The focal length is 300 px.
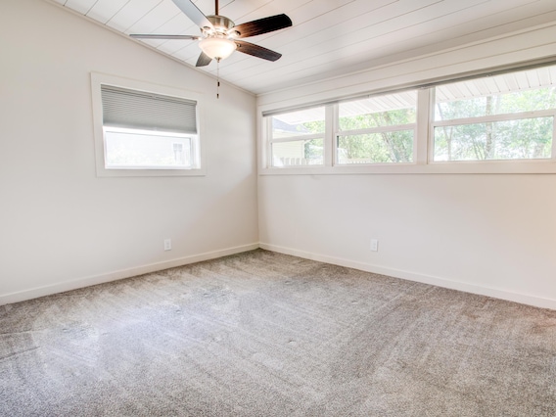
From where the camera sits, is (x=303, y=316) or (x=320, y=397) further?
(x=303, y=316)

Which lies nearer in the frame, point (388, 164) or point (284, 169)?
point (388, 164)

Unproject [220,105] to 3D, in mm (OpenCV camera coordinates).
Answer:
(-810, -1471, 4364)

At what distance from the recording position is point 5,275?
2.92 meters

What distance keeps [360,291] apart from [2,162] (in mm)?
3567

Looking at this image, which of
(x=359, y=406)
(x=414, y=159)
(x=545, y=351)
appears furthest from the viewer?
(x=414, y=159)

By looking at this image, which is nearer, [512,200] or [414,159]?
[512,200]

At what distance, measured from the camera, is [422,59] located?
3.07 m

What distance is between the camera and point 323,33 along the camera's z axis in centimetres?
290

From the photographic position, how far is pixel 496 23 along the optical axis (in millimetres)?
2474

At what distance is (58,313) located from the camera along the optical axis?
269cm

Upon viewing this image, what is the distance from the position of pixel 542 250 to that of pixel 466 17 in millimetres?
2081

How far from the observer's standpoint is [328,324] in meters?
2.39

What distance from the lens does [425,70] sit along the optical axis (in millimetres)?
3059

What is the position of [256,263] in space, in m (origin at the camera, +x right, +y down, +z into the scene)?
(-0.28, 0.75, 4.11)

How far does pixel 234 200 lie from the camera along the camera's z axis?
182 inches

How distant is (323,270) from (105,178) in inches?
107

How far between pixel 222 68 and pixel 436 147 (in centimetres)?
275

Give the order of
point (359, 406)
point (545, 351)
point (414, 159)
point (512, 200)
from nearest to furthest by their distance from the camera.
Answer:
point (359, 406)
point (545, 351)
point (512, 200)
point (414, 159)

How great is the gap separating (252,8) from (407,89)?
1795mm

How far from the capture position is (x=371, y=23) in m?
2.64

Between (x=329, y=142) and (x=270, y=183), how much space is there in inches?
47.4

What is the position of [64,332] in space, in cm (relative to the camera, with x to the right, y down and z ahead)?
(-162, 94, 237)
